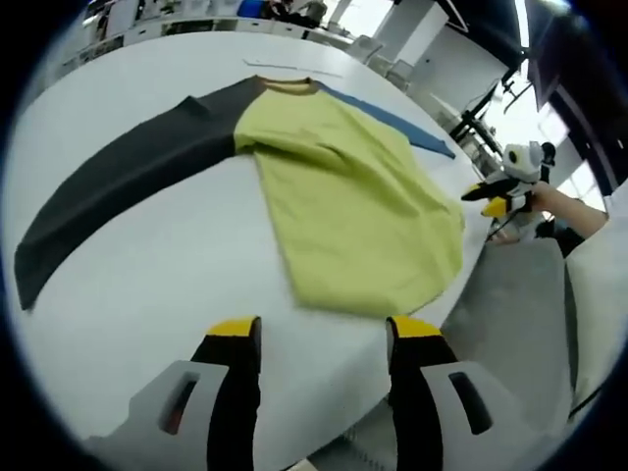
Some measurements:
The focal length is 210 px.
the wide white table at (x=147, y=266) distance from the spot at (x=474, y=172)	85.4 centimetres
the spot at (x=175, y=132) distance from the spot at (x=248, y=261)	16.7 centimetres
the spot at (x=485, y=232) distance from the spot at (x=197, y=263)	50.9 centimetres
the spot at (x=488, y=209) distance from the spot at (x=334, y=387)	32.8 centimetres
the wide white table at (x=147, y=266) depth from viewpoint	10.7 centimetres
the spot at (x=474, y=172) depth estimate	58.0 centimetres
